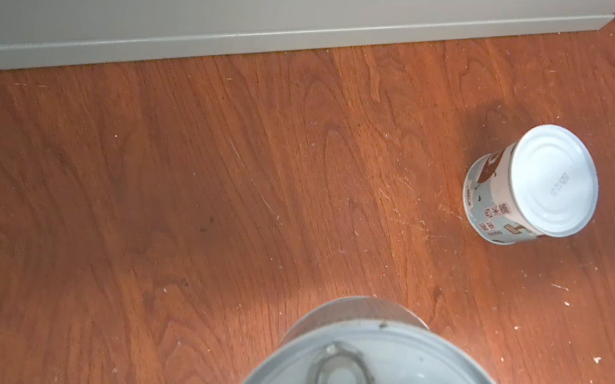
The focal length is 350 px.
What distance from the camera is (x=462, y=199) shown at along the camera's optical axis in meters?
0.28

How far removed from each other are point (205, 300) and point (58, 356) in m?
0.09

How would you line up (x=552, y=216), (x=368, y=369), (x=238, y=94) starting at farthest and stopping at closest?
(x=238, y=94) > (x=552, y=216) > (x=368, y=369)

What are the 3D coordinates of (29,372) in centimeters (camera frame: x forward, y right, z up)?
(22.9, -16.0, -10.0)

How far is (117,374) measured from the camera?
0.762ft

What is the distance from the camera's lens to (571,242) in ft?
0.94

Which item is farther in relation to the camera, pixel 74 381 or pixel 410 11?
pixel 410 11

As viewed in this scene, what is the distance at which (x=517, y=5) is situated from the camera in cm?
28.1

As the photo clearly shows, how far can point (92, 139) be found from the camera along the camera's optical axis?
26.1cm

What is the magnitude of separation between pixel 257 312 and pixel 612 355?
1.041ft

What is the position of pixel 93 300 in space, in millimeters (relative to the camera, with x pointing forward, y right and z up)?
(240, -129, -65)

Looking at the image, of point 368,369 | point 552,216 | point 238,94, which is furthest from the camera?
point 238,94

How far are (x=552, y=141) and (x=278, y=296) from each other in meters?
0.22

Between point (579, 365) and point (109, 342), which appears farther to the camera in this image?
point (579, 365)

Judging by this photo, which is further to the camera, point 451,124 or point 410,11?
point 451,124

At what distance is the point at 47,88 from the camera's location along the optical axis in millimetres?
265

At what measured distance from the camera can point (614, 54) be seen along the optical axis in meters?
0.33

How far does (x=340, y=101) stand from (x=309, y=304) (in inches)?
5.80

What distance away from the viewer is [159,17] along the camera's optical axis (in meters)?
0.24

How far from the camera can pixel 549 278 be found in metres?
0.28

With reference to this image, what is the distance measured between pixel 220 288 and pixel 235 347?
3.9cm

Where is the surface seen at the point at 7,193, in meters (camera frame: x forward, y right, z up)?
(0.249, -0.176, -0.003)

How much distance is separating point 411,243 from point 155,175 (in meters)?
0.19
